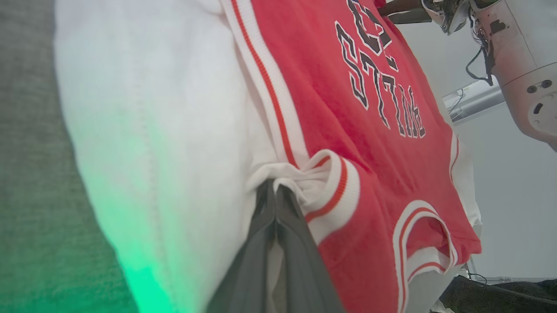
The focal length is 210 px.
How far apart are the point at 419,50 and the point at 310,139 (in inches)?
42.03

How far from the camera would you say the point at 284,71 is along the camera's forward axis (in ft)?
0.374

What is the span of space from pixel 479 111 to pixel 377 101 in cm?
136.0

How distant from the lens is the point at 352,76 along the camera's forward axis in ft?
0.524

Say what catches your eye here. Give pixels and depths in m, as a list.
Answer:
- garment (348, 113): 0.140 m

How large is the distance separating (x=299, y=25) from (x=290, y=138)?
0.074 m

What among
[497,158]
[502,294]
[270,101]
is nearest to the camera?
[270,101]

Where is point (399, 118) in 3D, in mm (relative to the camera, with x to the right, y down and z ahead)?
(117, -47, 204)

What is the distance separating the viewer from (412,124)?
8.88 inches

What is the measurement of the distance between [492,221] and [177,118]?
1420 millimetres

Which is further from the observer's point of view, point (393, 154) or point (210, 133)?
point (393, 154)

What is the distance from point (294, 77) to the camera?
117 mm

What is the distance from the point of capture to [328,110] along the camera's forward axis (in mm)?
125

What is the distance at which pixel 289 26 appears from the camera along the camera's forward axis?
0.124m

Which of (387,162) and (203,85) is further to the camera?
(387,162)

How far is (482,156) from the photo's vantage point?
104.6 centimetres

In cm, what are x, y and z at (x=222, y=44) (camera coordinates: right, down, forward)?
(-2.5, -5.4, 9.4)

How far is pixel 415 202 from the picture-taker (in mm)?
185
